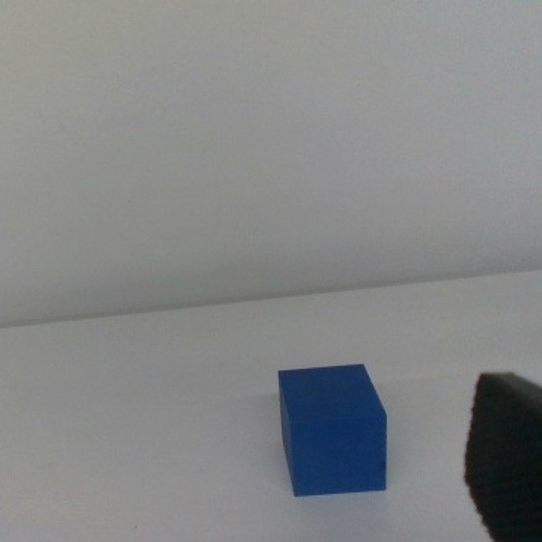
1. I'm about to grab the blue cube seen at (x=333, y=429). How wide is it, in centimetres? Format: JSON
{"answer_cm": 5.2}
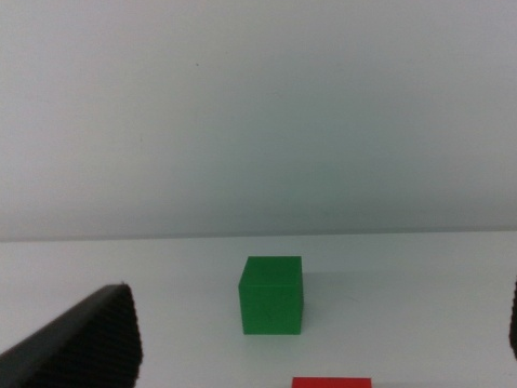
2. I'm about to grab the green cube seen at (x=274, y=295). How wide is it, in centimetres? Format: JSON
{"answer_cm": 5.5}
